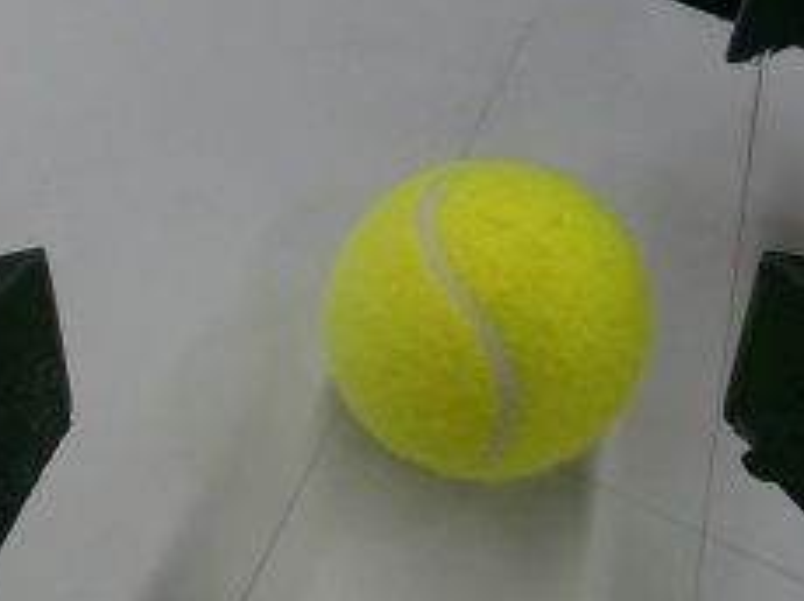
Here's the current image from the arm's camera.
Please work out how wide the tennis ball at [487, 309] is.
6.2 cm.
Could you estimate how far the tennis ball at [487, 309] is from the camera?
13.1 cm.
